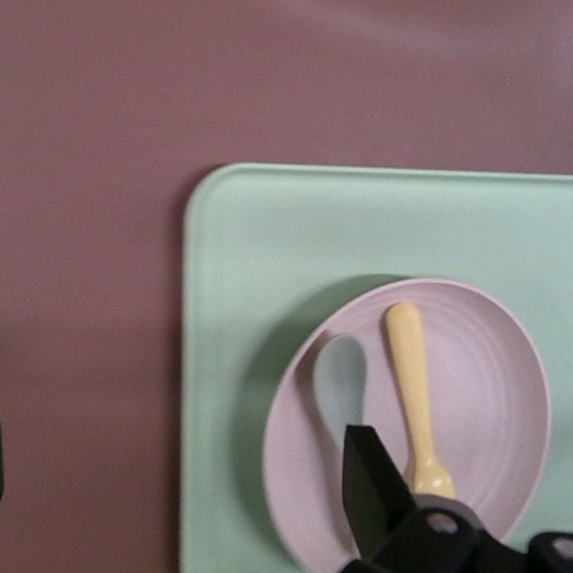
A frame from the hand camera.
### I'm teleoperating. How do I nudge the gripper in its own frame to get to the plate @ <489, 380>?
0.192 m to the right, 0.049 m down, 0.206 m forward

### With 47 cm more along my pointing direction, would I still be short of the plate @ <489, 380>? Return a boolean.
False

